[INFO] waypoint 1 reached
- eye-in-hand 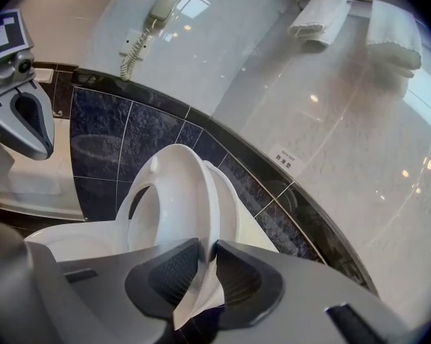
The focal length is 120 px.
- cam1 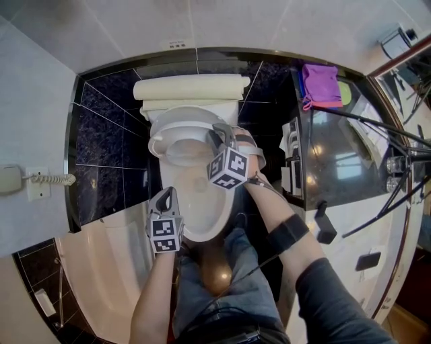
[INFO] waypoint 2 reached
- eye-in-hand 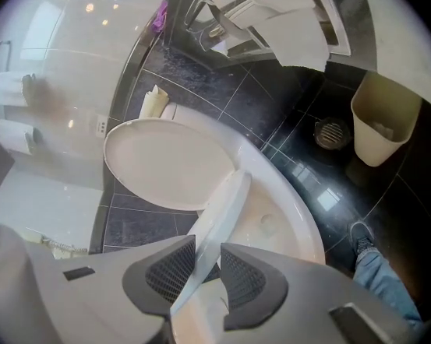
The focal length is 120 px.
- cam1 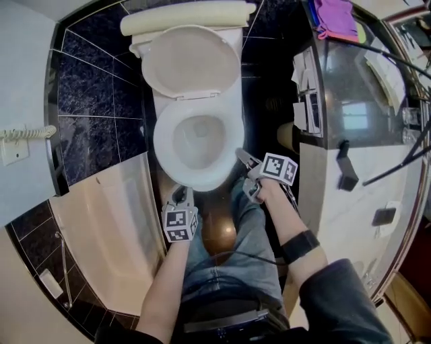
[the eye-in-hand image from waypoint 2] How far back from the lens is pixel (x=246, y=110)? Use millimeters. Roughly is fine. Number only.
598
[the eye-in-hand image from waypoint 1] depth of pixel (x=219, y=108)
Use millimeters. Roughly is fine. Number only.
512
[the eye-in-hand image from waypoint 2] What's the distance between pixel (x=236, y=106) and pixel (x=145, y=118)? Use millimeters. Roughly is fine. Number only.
454
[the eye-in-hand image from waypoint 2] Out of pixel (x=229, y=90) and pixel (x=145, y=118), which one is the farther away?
pixel (x=229, y=90)
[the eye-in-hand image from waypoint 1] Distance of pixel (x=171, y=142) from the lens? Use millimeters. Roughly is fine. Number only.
538
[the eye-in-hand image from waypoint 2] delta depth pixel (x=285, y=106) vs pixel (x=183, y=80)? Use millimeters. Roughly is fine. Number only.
246
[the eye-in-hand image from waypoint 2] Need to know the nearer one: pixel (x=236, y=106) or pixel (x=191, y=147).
pixel (x=191, y=147)
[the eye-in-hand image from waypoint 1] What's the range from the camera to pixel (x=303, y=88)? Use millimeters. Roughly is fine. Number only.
257
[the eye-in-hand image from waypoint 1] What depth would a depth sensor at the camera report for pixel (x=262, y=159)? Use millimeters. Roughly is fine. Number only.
330
